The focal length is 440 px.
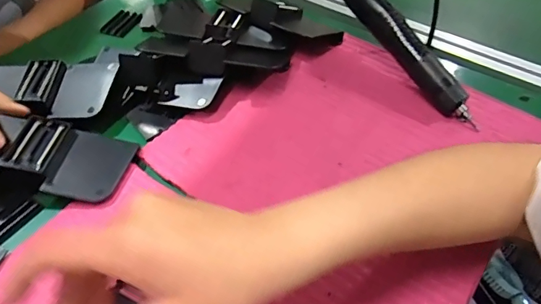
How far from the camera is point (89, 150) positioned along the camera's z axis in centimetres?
43.2

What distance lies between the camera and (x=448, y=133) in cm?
45.0

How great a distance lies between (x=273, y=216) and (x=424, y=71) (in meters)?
0.286

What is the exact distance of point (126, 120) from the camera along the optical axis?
1.603ft

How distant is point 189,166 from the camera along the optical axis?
0.439 meters

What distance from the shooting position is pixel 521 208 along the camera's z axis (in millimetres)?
305

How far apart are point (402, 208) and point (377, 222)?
0.073ft

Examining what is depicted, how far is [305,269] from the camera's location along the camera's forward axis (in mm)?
241

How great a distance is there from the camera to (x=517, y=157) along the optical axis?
321mm

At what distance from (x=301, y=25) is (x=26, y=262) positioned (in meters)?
0.372

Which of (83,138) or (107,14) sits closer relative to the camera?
(83,138)

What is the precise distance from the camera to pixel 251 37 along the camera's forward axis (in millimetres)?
517

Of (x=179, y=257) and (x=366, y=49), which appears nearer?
(x=179, y=257)

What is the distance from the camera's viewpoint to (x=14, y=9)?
82.7 centimetres

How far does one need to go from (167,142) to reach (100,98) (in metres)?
0.086

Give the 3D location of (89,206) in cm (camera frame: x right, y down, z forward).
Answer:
(-16.1, 4.9, 41.1)

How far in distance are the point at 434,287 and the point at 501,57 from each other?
0.329 metres

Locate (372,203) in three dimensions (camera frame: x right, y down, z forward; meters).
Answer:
(0.064, 0.032, 0.275)

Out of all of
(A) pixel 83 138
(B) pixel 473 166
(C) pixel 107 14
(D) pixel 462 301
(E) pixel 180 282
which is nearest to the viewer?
(E) pixel 180 282

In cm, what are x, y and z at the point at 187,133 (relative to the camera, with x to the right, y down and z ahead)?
(-8.5, -2.0, 46.5)

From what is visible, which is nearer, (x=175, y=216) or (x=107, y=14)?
(x=175, y=216)

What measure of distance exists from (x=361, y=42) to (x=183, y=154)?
0.266 m

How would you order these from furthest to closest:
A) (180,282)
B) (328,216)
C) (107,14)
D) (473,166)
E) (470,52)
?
(107,14) → (470,52) → (473,166) → (328,216) → (180,282)
